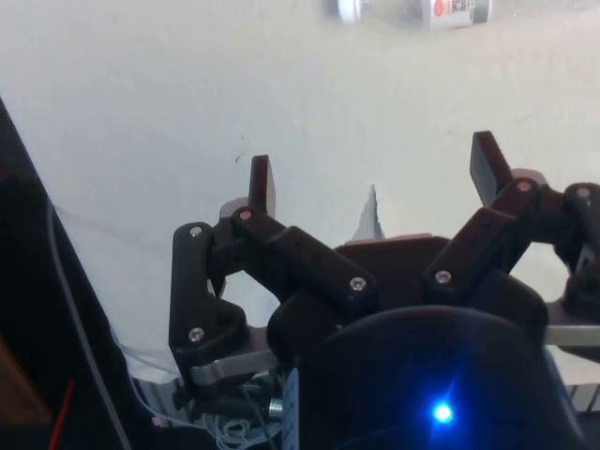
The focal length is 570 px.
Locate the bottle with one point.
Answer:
(441, 8)

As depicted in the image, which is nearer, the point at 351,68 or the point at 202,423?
the point at 351,68

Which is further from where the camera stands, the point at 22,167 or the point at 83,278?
the point at 22,167

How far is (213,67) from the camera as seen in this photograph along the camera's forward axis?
0.556 metres

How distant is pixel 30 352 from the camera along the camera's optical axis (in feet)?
3.844

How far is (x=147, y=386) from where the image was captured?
93.6cm

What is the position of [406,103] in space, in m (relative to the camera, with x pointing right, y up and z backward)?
(0.106, 0.133, -0.580)

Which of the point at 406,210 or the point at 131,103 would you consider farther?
the point at 406,210

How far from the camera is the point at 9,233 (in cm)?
147.0

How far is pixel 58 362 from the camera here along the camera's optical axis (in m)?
1.153

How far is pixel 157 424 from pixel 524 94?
81.5 cm

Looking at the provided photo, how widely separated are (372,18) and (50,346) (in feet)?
3.209

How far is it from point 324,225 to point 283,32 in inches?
9.52

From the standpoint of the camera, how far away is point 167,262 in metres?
0.739

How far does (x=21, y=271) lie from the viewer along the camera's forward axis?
4.475 ft

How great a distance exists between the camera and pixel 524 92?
57.1cm

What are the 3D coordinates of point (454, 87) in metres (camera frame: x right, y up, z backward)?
(0.151, 0.146, -0.568)

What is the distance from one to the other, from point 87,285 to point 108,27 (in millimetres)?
376
